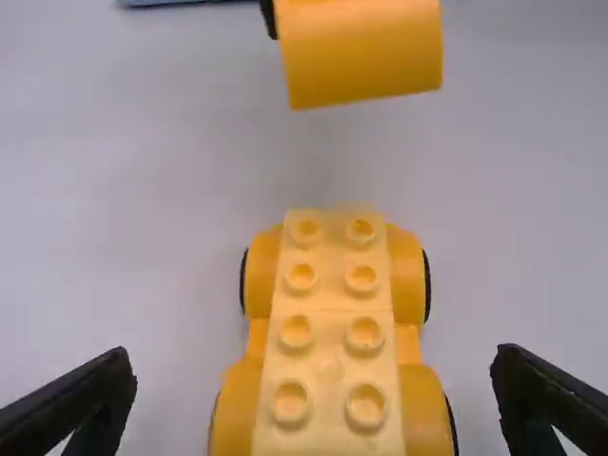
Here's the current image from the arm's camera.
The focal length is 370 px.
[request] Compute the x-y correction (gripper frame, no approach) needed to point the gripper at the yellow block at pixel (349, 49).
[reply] It's 0.7 centimetres to the right and 7.3 centimetres up.
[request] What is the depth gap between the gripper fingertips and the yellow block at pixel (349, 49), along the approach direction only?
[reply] Looks like 1.7 centimetres.
